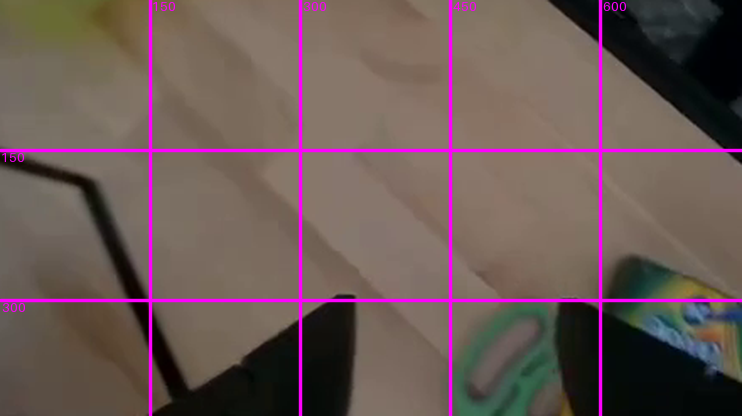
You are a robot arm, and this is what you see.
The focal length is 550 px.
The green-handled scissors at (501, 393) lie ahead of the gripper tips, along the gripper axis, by 0.151 m.
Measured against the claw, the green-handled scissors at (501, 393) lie right.
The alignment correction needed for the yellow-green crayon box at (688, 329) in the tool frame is 0.121 m right and 0.078 m down.
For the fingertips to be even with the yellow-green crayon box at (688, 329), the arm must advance 0.135 m.
